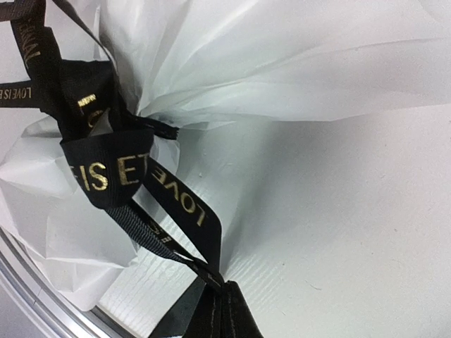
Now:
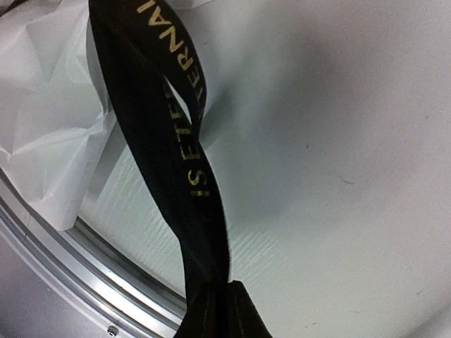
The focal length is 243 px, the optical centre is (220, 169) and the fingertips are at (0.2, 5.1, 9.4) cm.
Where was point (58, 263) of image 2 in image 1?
[64, 327]
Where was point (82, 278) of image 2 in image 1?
out of view
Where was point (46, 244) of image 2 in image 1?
[54, 313]
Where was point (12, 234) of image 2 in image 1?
[20, 297]
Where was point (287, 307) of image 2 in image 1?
out of view
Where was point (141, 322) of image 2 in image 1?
out of view
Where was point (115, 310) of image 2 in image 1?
out of view
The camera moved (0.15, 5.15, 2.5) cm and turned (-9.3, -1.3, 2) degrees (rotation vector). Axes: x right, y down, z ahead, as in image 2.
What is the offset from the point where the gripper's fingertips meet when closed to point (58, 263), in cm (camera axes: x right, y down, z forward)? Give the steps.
In image 1: (64, 327)
Lens distortion: too large to triangulate
Depth ≈ 17.3 cm
Right of the camera ≈ -14.4 cm
Down from the camera ≈ 8.4 cm
Offset = (right, down, depth) - fingertips = (-14.4, 8.4, 17.3) - (0.2, 5.1, 9.4) = (-14.6, 3.3, 7.9) cm
Would closing now pinch that exact spot? no
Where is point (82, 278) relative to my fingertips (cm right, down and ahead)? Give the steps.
In image 1: out of view, so can't triangulate
Depth ≈ 17.3 cm
Right of the camera ≈ -12.0 cm
Down from the camera ≈ 9.5 cm
Offset = (right, down, depth) - fingertips = (-12.0, 9.5, 17.3) - (0.2, 5.1, 9.4) = (-12.2, 4.4, 7.9) cm
Would closing now pinch that exact spot? no
